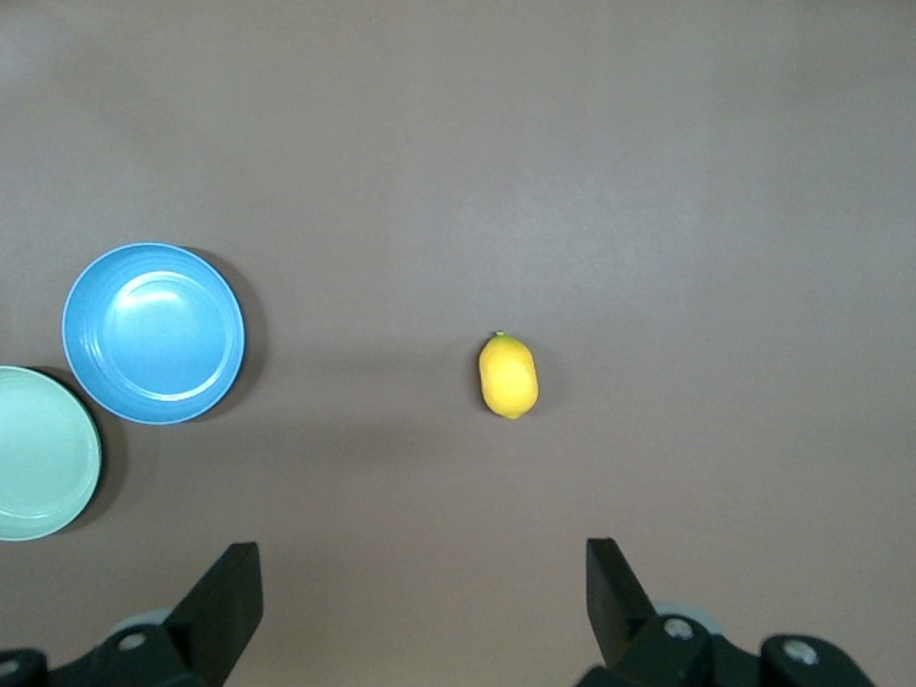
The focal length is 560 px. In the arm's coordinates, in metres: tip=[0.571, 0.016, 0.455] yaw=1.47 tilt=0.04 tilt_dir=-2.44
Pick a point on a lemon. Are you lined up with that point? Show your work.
Lemon: pixel (507, 364)
Where the gripper would land: (460, 363)
Error right in the image: about 0.050 m
Error up in the image: about 0.005 m
Image right, in the arm's axes = (cos(yaw), sin(yaw)) = (cos(1.47), sin(1.47)) = (0.101, 0.995)
Image up, in the arm's axes = (-sin(yaw), cos(yaw)) = (-0.995, 0.101)
Move = error right * image right + error up * image up = 0.050 * (0.101, 0.995) + 0.005 * (-0.995, 0.101) = (0.000, 0.050) m
Target = tip + move = (0.571, 0.016) + (0.000, 0.050) = (0.571, 0.066) m
Distance to move = sqrt(0.000^2 + 0.050^2) = 0.050 m
Lined up (within 0.02 m)? 0.050 >= 0.02, so no
